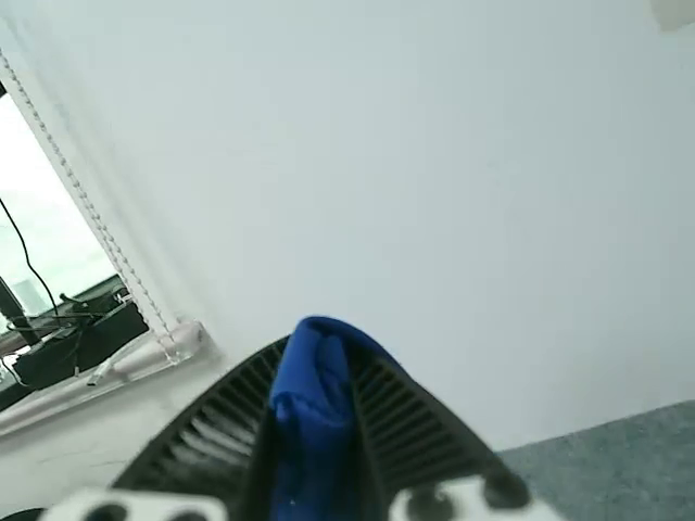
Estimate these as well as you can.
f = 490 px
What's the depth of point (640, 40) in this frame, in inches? Somewhere near 16.0 inches.
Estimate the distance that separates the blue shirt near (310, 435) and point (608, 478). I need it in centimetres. Looks like 45.7 centimetres.
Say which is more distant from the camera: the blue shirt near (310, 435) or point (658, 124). My answer is point (658, 124).
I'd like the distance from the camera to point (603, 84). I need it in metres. Approximately 0.421 metres.
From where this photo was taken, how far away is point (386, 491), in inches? 3.2 inches.
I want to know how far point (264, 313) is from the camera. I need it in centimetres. I'd estimate 55.9 centimetres.
